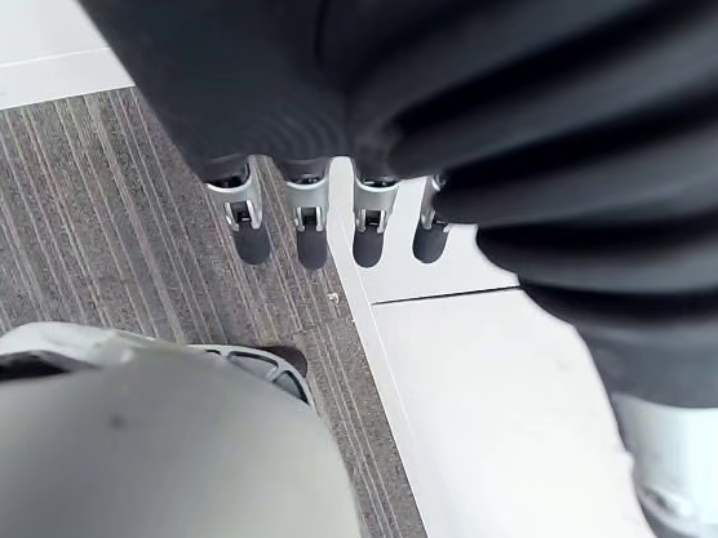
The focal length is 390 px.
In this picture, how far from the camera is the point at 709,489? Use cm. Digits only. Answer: 7.3
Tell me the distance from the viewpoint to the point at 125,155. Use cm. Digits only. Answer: 57.5
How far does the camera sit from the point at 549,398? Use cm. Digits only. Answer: 28.9
